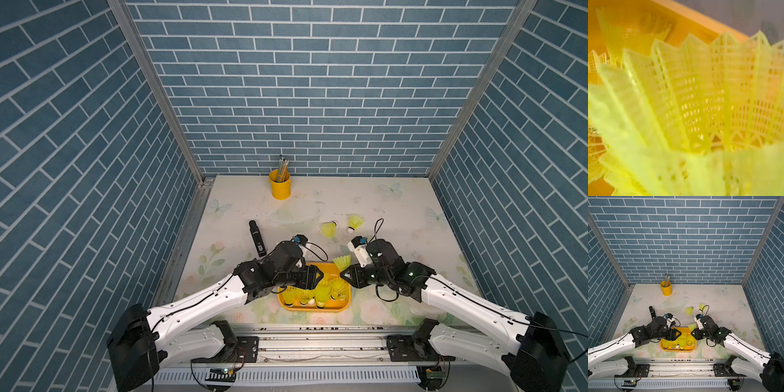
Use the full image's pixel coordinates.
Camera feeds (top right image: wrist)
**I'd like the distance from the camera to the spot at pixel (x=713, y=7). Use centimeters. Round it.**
~23 cm

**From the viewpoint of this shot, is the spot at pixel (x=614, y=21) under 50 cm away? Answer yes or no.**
Yes

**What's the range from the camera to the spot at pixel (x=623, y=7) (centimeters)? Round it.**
~24 cm

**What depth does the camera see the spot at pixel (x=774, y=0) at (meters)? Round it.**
~0.20 m

